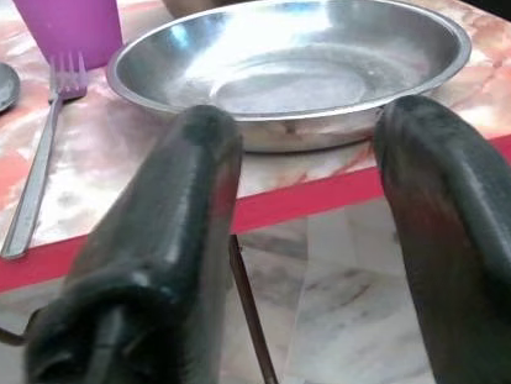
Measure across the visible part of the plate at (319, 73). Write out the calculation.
Physical span: about 17.5 cm
Opposite edges: (109, 82), (463, 67)
Apparent span = sqrt((463 - 109)^2 + (82 - 67)^2) = 354 px
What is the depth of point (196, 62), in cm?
30.4
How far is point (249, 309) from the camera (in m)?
0.803
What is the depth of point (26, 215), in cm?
20.1
